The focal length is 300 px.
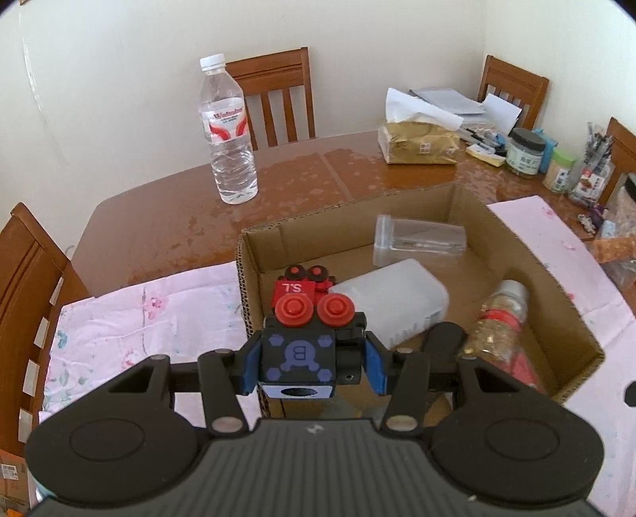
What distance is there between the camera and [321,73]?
39.84 inches

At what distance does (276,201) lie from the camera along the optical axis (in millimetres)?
424

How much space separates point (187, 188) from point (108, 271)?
0.675ft

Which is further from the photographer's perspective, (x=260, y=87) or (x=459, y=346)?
(x=260, y=87)

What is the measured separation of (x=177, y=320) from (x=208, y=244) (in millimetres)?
121

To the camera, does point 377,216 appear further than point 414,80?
No

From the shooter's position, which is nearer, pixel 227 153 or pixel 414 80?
pixel 227 153

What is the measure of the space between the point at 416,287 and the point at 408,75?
1.278m

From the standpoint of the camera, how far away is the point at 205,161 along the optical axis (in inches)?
44.65

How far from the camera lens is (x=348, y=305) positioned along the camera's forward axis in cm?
14.3

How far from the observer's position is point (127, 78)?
2.559 ft

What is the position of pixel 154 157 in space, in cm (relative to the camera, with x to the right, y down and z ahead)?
(-67.2, -45.9, 105.0)

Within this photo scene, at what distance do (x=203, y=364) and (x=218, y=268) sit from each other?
255 mm

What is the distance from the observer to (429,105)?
0.384 metres

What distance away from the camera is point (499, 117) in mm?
1008

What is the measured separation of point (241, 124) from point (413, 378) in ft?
1.219

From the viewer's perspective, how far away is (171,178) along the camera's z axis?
1.696ft

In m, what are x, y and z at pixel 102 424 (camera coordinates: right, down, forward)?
(-0.050, 0.037, 0.049)

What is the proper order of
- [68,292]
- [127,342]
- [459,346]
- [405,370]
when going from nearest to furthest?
[405,370] < [459,346] < [127,342] < [68,292]

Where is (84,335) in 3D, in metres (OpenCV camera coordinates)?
(-0.286, 0.084, 0.278)

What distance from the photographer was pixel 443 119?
39.6 cm

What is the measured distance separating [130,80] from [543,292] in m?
1.299

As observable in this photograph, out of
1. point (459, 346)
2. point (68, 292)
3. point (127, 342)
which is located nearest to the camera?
point (459, 346)
